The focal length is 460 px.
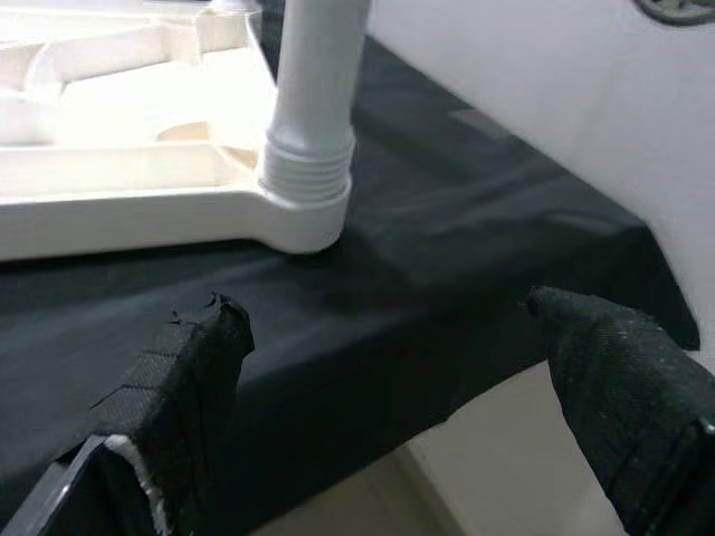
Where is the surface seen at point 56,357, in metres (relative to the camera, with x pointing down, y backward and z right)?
(0.037, -0.187, -0.126)

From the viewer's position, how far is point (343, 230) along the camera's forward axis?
27.4cm

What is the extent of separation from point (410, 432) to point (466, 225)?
135mm

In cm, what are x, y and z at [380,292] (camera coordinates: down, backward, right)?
(1.3, -24.1, 1.0)

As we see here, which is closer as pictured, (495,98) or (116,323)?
(116,323)

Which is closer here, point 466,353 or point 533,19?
point 466,353

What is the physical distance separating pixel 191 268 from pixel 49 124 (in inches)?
5.83

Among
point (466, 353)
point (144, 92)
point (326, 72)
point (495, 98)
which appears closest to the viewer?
point (326, 72)

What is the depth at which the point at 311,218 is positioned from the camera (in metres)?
0.24

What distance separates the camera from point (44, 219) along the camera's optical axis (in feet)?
0.69

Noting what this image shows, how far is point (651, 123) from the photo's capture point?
338 mm

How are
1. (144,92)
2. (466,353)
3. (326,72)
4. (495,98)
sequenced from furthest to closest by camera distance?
(495,98) → (144,92) → (466,353) → (326,72)

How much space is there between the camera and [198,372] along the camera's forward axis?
7.6cm

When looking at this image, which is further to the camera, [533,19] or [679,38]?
[533,19]

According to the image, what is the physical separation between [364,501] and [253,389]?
0.71 m

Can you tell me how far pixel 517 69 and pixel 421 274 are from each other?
0.898 ft

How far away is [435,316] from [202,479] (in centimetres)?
17.3

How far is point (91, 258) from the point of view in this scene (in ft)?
0.76

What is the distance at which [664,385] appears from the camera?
6.6 cm

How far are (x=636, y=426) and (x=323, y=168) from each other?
18.6 centimetres

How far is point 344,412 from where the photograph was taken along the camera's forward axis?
222 mm

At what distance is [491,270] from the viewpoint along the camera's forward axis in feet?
0.88

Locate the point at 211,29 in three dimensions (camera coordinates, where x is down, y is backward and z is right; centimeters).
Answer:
(-21.8, -41.3, -13.6)
